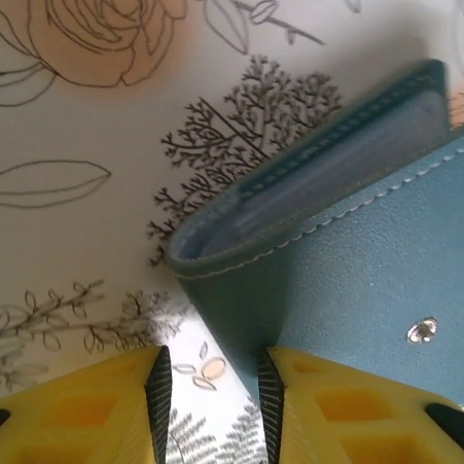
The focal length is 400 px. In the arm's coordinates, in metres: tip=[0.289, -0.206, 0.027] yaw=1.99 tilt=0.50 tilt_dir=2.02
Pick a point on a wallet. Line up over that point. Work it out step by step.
Wallet: pixel (357, 252)
Spot straight below the gripper: (198, 339)
Offset right in the image ≈ 0.026 m
Offset up in the image ≈ 0.030 m
Image right, in the arm's axes = (cos(yaw), sin(yaw)) = (cos(1.99), sin(1.99)) = (-0.407, 0.913)
Image up, in the arm's axes = (-sin(yaw), cos(yaw)) = (-0.913, -0.407)
Move = offset right × image right + offset up × image up = 0.026 × (-0.407, 0.913) + 0.030 × (-0.913, -0.407) = (-0.038, 0.012) m
New position = tip + move = (0.289, -0.206) + (-0.038, 0.012) = (0.251, -0.194) m
Length of the move = √((-0.038)² + 0.012²) = 0.040 m
Lined up before the move (within 0.02 m)? 0.040 ≥ 0.02, so no
